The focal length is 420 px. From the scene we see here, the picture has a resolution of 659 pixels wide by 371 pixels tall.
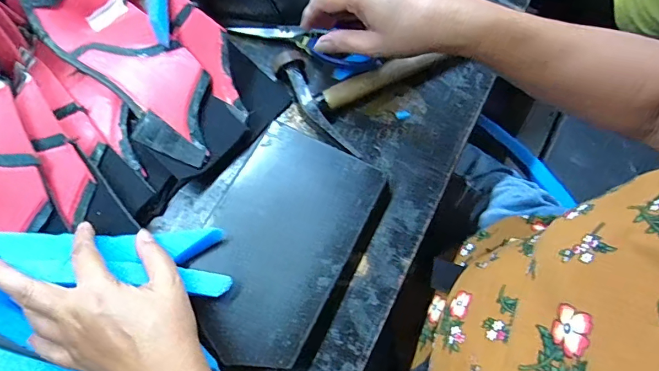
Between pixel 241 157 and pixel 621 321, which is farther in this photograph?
pixel 241 157

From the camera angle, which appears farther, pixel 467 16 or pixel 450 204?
pixel 450 204

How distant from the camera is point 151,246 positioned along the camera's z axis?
1.109 ft

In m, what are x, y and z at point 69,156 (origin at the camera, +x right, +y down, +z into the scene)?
(-0.227, -0.025, 0.360)

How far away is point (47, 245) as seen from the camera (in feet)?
1.108

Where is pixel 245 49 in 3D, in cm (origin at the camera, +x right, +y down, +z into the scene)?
(-9.7, -15.6, 47.8)

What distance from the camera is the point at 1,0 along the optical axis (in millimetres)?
383

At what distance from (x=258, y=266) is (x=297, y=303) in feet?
0.154

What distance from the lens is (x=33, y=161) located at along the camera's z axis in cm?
34.8

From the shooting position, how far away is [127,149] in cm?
39.3

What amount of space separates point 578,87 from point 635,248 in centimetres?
18.2

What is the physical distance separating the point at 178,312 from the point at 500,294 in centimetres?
25.5

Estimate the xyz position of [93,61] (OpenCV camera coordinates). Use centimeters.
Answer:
(-22.2, -11.7, 38.9)

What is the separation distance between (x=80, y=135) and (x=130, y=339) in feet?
0.661

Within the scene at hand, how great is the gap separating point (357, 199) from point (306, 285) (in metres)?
0.093

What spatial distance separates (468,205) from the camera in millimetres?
585

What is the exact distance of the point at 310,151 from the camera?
1.340ft

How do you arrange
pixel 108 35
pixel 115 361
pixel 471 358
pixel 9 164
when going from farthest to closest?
pixel 108 35
pixel 9 164
pixel 471 358
pixel 115 361

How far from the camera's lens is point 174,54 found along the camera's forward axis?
40.9 centimetres

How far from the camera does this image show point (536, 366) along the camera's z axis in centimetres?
25.0

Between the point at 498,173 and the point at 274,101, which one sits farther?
the point at 498,173

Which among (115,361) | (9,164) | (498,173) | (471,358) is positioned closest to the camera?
(115,361)

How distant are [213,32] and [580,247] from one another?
362 millimetres
